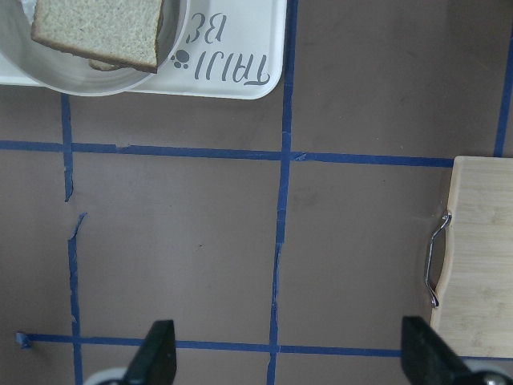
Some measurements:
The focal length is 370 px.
Does the TCP fall short of the bread at 107,31 after 10 cm along its heading?
yes
What would it take, sideways and vertically, for the arm to point at the bread at 107,31? Tell me briefly.
Slide 14.2 cm left and 18.2 cm up.
